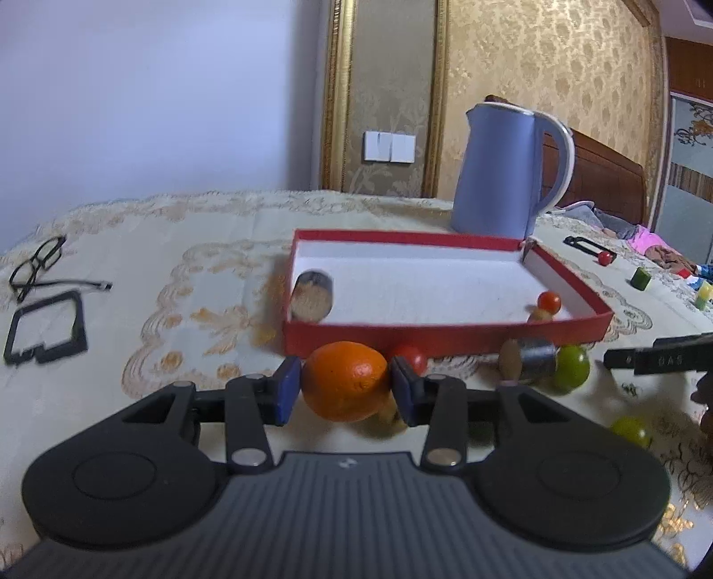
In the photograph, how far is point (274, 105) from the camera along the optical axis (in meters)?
0.870

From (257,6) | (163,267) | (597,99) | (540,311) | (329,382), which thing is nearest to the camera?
(329,382)

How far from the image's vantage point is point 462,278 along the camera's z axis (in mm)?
367

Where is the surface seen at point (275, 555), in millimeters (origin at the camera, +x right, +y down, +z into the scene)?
(-11, 41, 36)

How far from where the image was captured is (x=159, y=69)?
2.272ft

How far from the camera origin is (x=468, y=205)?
51.8 centimetres

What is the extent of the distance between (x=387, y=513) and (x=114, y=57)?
1.124 meters

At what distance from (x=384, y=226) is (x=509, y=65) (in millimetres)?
1107

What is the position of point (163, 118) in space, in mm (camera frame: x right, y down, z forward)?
(-529, -469, 762)

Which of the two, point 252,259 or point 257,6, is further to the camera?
point 257,6

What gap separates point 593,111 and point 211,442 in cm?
211.3

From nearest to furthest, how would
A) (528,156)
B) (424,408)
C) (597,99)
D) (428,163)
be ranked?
(424,408), (528,156), (428,163), (597,99)

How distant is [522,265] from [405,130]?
70.9 cm

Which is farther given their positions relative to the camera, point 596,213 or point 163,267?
point 596,213

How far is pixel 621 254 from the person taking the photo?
55.1cm

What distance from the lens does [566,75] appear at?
1.132 meters

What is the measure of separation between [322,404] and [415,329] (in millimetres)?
110

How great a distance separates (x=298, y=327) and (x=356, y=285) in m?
0.128

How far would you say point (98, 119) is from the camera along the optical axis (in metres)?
0.674

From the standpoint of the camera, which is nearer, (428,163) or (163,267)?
(163,267)

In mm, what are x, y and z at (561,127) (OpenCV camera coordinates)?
(332, -240, 397)

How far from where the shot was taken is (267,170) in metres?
0.949

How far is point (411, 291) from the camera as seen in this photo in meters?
0.331
